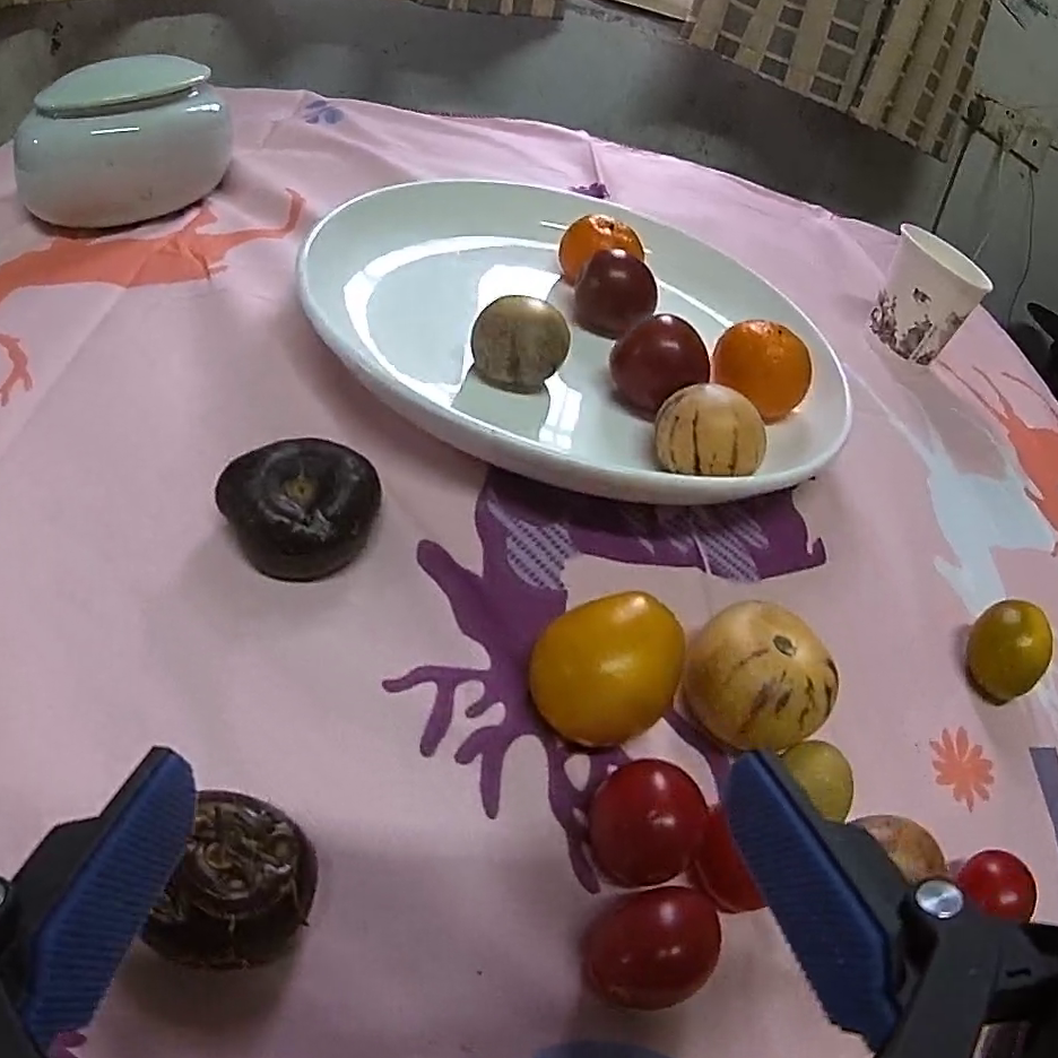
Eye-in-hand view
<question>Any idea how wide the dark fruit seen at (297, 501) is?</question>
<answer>Roughly 0.047 meters</answer>
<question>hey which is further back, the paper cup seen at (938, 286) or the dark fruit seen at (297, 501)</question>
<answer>The paper cup</answer>
